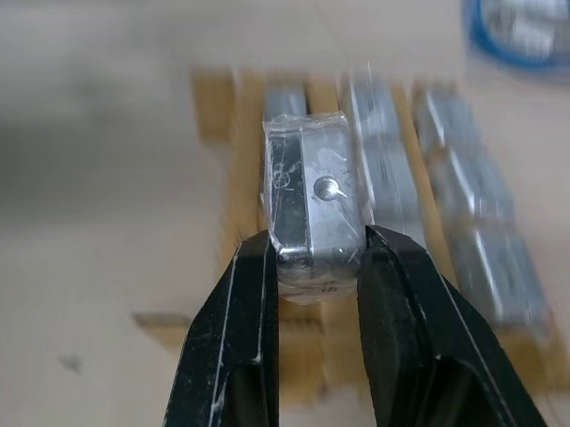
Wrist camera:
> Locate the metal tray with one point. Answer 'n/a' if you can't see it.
n/a
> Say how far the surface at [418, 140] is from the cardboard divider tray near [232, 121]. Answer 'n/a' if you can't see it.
0.108 m
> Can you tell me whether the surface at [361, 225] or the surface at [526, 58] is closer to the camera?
The surface at [361, 225]
